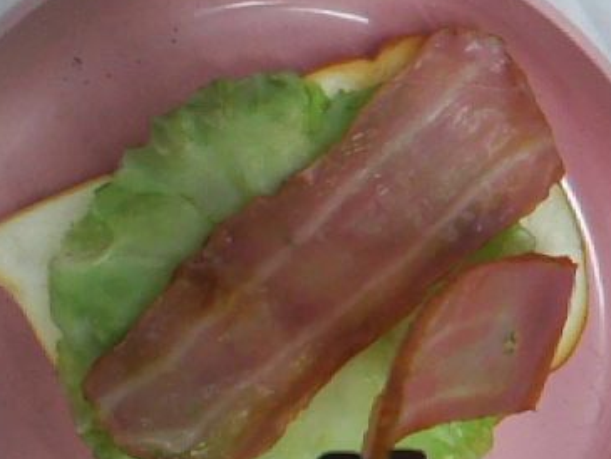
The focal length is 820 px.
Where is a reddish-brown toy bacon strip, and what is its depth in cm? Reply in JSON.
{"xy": [298, 280], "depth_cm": 19.1}
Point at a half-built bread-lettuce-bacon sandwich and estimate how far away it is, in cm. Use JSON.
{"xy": [221, 295], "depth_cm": 18.7}
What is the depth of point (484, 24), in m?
0.214
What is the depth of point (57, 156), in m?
0.202
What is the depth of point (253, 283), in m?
0.189
